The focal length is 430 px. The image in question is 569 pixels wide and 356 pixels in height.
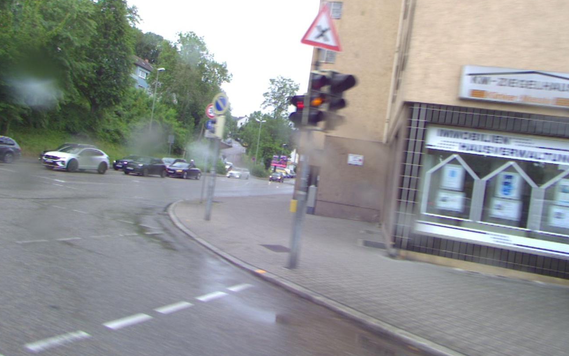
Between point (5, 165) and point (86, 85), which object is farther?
point (86, 85)

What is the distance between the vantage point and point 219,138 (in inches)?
470

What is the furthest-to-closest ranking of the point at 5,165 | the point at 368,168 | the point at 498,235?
1. the point at 5,165
2. the point at 368,168
3. the point at 498,235

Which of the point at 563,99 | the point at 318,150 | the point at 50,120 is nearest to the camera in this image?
the point at 563,99

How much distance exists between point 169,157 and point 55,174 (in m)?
30.1

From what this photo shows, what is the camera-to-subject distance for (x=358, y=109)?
18751mm

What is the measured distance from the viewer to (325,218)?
18.4m

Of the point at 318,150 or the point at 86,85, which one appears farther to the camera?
the point at 86,85

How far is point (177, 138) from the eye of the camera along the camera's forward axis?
57004 millimetres

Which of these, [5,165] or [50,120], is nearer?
[5,165]

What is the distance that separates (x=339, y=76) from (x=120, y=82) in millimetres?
39264

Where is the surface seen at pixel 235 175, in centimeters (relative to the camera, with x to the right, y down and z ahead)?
(-655, -37, 5753)

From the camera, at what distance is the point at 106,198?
15.2 metres

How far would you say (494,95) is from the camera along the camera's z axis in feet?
29.3

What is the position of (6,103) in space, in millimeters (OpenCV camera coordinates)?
(-19053, -4918, 28587)

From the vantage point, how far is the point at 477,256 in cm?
922

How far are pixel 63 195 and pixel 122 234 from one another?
21.7 feet

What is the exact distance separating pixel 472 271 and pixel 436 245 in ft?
2.80

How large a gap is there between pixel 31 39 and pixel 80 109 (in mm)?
12630

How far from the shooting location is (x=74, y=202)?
12.8m

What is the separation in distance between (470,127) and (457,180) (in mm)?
1102

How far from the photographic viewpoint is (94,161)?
25.3 meters

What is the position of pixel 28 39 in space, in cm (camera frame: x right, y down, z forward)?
(-1821, -946, 2975)
